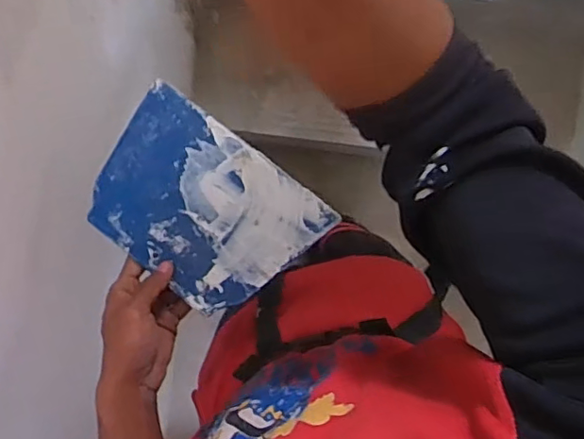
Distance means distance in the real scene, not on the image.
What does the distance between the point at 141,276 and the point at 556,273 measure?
372 mm

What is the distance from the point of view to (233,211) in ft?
1.744

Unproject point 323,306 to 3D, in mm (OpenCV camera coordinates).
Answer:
(32, 89, 588)

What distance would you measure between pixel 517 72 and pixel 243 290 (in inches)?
41.60

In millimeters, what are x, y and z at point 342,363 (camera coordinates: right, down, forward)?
(36, 103, 408)

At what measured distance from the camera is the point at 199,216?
532 mm

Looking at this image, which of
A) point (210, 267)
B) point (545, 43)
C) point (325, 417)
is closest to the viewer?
point (325, 417)

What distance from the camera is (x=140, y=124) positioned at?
549mm

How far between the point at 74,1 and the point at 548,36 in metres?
1.010

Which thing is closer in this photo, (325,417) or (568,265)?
(568,265)

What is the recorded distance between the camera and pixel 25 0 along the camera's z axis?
0.486m

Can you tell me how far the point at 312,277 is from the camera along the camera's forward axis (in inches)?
25.61

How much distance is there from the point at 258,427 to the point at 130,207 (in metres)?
0.259

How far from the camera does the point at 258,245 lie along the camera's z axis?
523 mm

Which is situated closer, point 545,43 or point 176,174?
point 176,174

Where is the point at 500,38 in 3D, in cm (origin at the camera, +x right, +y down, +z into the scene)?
(47.0, -40.8, 129.7)

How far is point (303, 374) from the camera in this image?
1.376 feet

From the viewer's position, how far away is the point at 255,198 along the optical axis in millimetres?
535

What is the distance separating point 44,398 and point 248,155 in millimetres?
326

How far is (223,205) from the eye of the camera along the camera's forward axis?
0.533 metres

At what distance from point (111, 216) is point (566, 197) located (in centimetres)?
39.4

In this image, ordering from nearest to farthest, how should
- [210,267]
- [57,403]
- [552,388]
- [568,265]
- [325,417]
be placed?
[552,388]
[568,265]
[325,417]
[210,267]
[57,403]

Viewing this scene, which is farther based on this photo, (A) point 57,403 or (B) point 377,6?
(A) point 57,403
